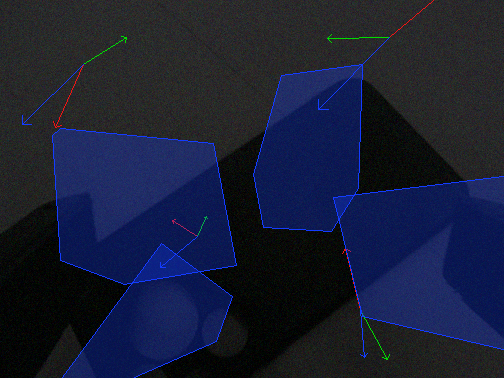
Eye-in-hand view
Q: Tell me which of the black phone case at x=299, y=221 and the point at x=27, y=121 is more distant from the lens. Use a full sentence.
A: Measured from the camera, the farther of the black phone case at x=299, y=221 and the point at x=27, y=121 is the point at x=27, y=121.
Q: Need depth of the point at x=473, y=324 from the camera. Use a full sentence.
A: The point at x=473, y=324 sits 142 millimetres from the camera.
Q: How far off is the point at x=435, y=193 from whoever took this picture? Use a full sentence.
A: Relative to the camera, the point at x=435, y=193 sits at a depth of 149 millimetres.
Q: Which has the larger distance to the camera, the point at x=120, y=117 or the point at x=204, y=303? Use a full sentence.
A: Of the point at x=120, y=117 and the point at x=204, y=303, the more remote from the camera is the point at x=120, y=117.
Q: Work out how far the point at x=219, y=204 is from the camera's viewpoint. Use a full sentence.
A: The depth of the point at x=219, y=204 is 150 millimetres.
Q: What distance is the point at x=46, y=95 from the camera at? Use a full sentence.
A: The z-distance from the camera to the point at x=46, y=95 is 181 millimetres.
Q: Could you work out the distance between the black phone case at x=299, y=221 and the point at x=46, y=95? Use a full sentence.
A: From the black phone case at x=299, y=221 to the point at x=46, y=95 it is 145 millimetres.
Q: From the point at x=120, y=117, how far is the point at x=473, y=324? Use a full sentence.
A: The vector from the point at x=120, y=117 to the point at x=473, y=324 has a length of 179 millimetres.
